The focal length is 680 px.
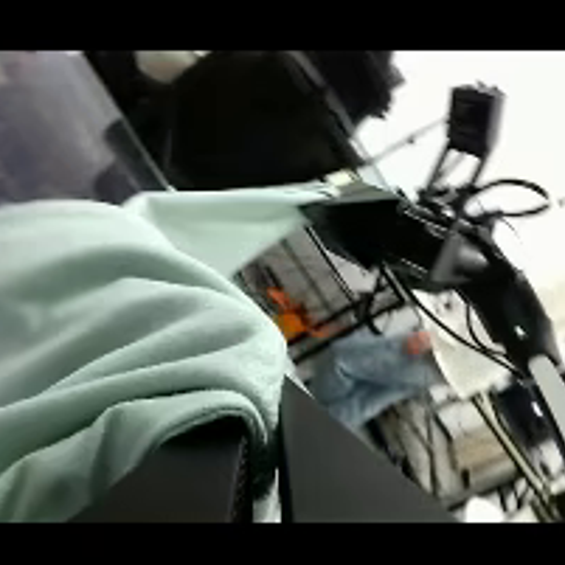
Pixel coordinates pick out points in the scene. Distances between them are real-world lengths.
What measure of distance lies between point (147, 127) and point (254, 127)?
0.292 meters

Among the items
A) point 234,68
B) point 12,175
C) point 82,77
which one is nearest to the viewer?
point 12,175

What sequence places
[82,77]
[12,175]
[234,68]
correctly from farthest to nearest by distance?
[234,68], [82,77], [12,175]

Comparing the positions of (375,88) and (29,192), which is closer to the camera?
(29,192)

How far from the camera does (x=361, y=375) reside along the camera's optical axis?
2.481 metres

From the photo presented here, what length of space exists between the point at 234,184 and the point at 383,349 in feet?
3.205

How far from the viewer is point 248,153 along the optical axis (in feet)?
5.638

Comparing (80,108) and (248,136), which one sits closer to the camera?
(80,108)

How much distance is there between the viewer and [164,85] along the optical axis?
67.34 inches

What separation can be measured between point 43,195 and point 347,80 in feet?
3.235

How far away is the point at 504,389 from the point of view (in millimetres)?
3230

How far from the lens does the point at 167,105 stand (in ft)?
5.592

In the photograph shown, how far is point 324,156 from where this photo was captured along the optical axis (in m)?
1.687

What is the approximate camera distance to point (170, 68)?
1.708m

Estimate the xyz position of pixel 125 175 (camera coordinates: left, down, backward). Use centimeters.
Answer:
(24.5, -16.7, -104.8)

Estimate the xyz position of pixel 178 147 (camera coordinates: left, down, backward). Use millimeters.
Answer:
(271, -352, -1760)

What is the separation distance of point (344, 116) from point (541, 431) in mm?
2325

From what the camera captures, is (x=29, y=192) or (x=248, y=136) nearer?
(x=29, y=192)

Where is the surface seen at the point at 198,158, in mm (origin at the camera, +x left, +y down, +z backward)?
(220, -323, -1761)

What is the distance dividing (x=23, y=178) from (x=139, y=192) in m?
0.278

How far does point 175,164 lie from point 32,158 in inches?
37.92

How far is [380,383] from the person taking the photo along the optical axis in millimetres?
2467

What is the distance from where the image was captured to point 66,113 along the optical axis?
38.49 inches
